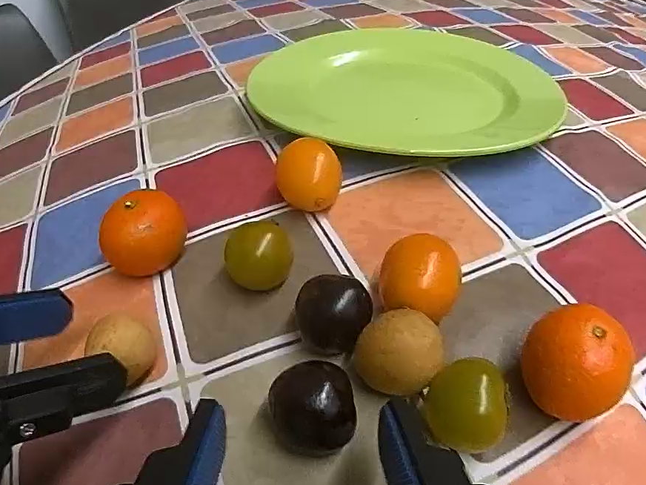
How broad is the green tomato at (259, 256)? (in centimetres) Answer: 3 cm
how far the green plate at (395, 92) from the tan round fruit at (399, 346)
(in centimetres) Answer: 22 cm
What gripper opening do I need for the tan round fruit at (399, 346)? (in centimetres) Answer: 3 cm
